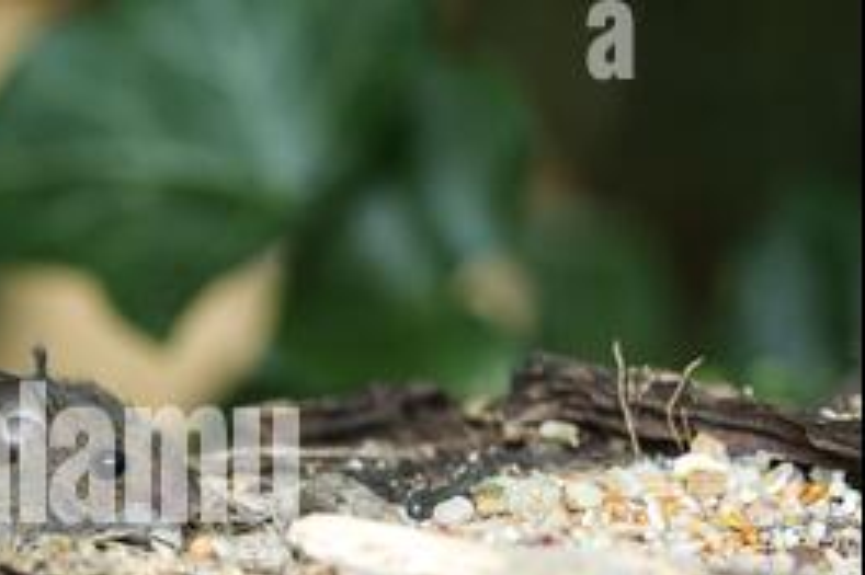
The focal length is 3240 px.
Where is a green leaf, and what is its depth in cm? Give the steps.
Position in the image: (416, 251)
Opposite edges: (337, 389), (504, 80)
Span in the image = sqrt((504 - 337)**2 + (389 - 80)**2) = 351 px
Physical span ~ 5.6 cm
Depth = focal length * physical span / span in the image = 3240 * 5.6 / 351 = 51.7 cm
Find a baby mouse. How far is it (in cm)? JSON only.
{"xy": [18, 432], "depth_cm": 33.5}
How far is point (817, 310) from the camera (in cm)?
53.8
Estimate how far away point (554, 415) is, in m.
0.354
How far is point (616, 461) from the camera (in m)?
0.346
